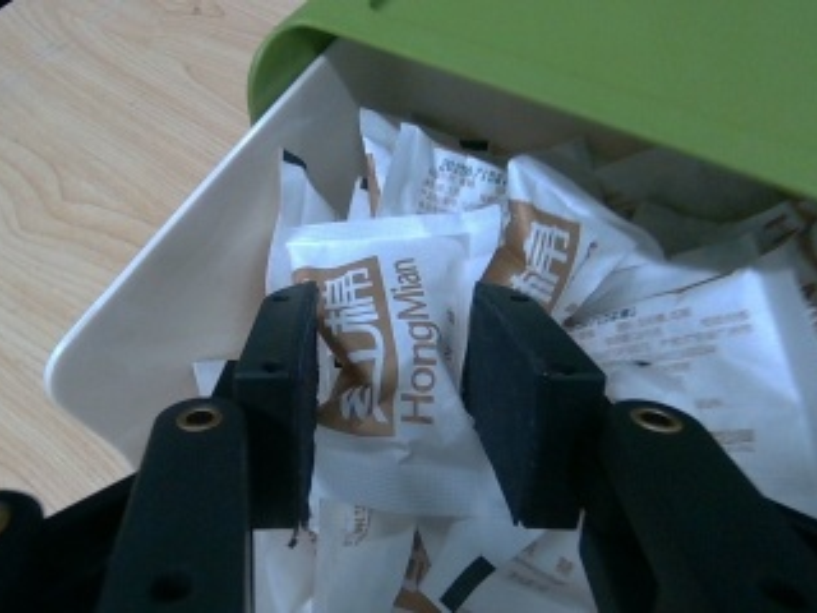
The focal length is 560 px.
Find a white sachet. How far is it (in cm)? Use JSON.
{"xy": [394, 266], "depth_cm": 11.4}
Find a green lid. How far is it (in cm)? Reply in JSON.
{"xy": [739, 83], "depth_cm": 9.9}
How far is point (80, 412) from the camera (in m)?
0.113
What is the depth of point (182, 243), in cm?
12.0
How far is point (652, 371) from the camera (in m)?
0.120
